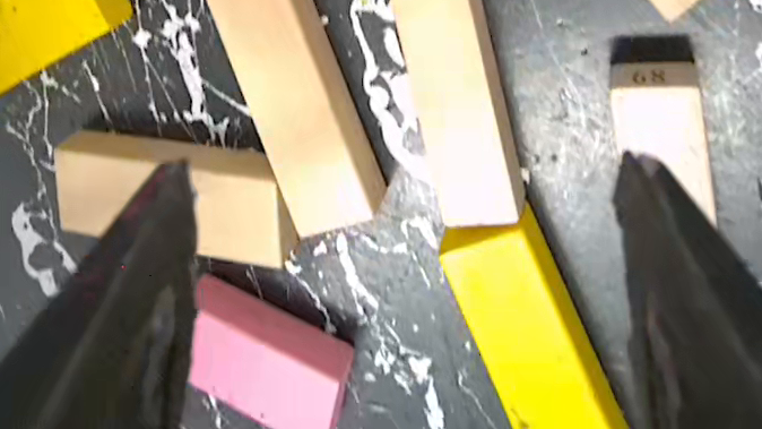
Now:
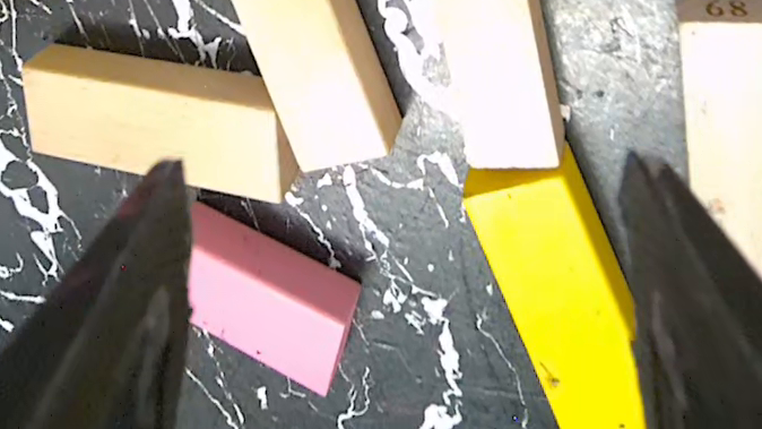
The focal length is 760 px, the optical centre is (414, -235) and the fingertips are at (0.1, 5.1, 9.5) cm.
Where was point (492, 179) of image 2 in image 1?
[464, 236]
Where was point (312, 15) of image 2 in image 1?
[307, 94]
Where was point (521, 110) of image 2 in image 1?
[486, 174]
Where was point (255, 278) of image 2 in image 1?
[259, 342]
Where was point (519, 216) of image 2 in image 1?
[488, 270]
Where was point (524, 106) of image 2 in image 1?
[488, 170]
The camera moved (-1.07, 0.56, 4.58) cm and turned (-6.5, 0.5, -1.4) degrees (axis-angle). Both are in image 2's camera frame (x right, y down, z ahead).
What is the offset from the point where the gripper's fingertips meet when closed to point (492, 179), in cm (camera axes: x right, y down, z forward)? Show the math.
In image 1: (464, 236)
Lens distortion: small, but non-square pixels can throw off triangulation
Depth ≈ 20.4 cm
Right of the camera ≈ 2.1 cm
Down from the camera ≈ 10.4 cm
Offset = (right, down, depth) - fingertips = (2.1, 10.4, 20.4) - (0.1, 5.1, 9.5) = (2.0, 5.3, 10.9) cm
Would closing now pinch that exact spot? no
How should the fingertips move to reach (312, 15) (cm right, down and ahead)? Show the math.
In image 1: (307, 94)
Lens distortion: small, but non-square pixels can throw off triangulation
Depth ≈ 20.7 cm
Right of the camera ≈ -2.8 cm
Down from the camera ≈ 6.3 cm
Offset = (right, down, depth) - fingertips = (-2.8, 6.3, 20.7) - (0.1, 5.1, 9.5) = (-2.9, 1.2, 11.2) cm
Would closing now pinch that exact spot? no
